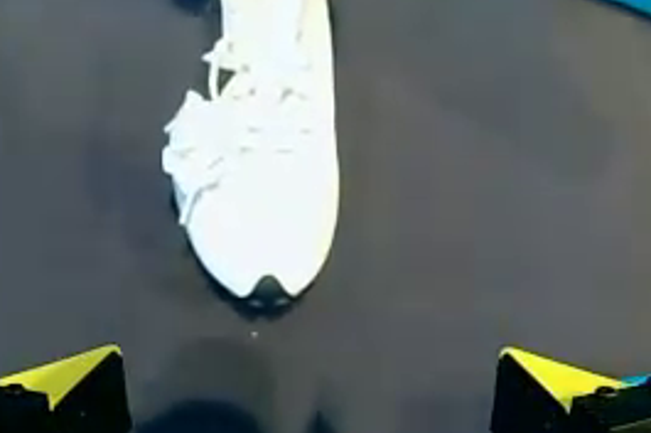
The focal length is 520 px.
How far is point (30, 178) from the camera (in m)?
0.331
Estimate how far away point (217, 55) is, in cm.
33.0
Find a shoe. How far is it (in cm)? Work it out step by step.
Position in the image: (254, 148)
Edges: (182, 104), (331, 96)
Size in pixels = √((331 - 182)² + (104 - 96)²) = 149 px
Real size ≈ 9.5 cm
Depth = focal length × real size / size in pixels = 520 × 9.5 / 149 = 33.2 cm
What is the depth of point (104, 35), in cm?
38.3
